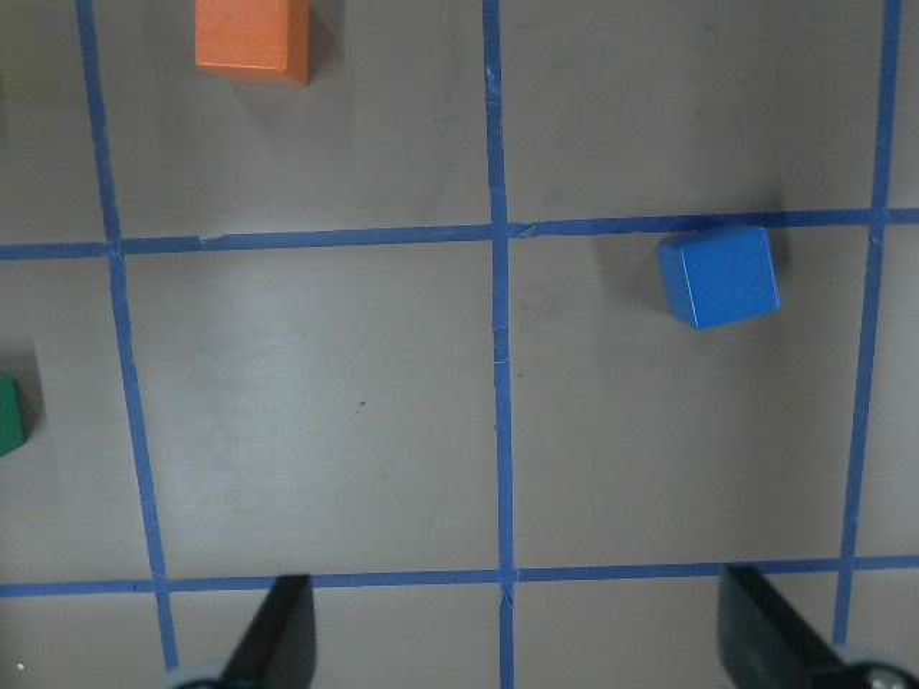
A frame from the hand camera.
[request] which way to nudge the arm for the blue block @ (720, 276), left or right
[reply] right
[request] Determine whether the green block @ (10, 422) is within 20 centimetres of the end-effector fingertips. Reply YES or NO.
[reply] NO
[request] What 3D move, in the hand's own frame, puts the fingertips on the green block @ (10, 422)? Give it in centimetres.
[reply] left: 30.9, then down: 2.4, then forward: 27.4
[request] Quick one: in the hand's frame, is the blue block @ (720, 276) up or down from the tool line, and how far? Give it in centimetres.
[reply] up: 7.2
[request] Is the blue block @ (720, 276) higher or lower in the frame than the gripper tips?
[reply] higher
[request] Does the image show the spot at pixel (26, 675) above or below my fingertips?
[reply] below
